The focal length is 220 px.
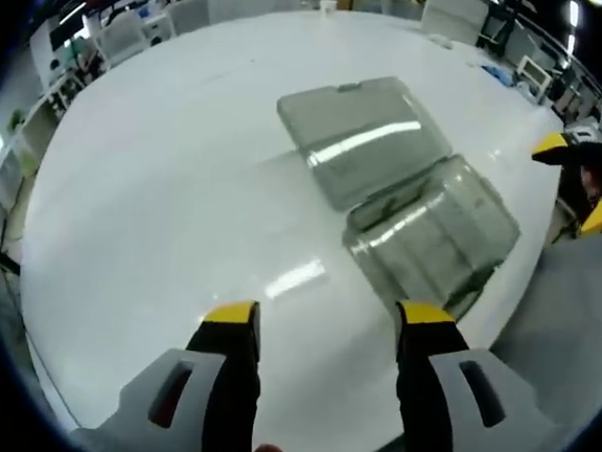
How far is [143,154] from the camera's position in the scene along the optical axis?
0.822 feet

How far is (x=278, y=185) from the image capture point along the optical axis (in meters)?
0.225

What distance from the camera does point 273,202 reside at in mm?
217

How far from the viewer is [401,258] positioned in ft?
0.622

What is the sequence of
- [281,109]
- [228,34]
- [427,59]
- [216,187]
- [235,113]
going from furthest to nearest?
[228,34]
[427,59]
[235,113]
[216,187]
[281,109]

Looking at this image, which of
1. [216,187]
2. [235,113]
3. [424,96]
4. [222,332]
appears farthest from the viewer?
[424,96]

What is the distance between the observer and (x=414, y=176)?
7.19 inches

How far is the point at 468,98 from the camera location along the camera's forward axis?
13.55 inches

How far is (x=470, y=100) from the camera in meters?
0.342

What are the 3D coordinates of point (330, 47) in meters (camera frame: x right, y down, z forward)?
(0.061, -0.430, 0.408)

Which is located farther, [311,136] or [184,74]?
[184,74]

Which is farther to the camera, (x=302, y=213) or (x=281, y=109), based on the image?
(x=302, y=213)

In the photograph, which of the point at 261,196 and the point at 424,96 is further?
the point at 424,96

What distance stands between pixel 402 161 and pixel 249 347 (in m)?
0.200

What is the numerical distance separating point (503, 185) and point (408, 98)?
0.210 metres

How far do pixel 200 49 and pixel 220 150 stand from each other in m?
0.478

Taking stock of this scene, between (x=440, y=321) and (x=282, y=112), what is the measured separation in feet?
0.625

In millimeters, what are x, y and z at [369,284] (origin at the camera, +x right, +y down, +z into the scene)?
(58, 51, 183)

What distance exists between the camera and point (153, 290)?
176 mm

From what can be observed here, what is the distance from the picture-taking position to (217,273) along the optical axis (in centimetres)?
18.6

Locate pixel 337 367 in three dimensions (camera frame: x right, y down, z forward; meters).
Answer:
(0.026, 0.116, 0.152)

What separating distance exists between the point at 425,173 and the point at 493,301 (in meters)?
0.167

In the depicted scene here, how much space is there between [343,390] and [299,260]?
0.122 meters
